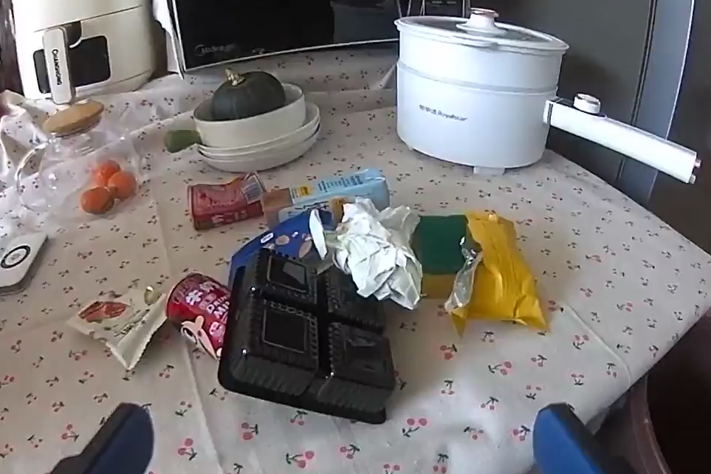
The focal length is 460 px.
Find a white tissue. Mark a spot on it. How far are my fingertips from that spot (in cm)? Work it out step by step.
Where the fingertips would meet: pixel (340, 399), depth ≈ 13.1 cm
White tissue: pixel (367, 245), depth ≈ 31.6 cm
Forward = object depth − fingertip depth = 31.6 − 13.1 = 18.5 cm
Right of the fingertips ≈ 1.8 cm
Down from the fingertips ≈ -6.0 cm
Straight-line distance = √(forward² + right² + down²) = √(18.5² + 1.8² + (-6.0)²) = 19.5 cm
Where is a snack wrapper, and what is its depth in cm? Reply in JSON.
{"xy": [125, 321], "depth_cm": 35.9}
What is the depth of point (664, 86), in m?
0.487
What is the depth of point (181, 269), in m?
0.423
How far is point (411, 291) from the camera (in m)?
0.314
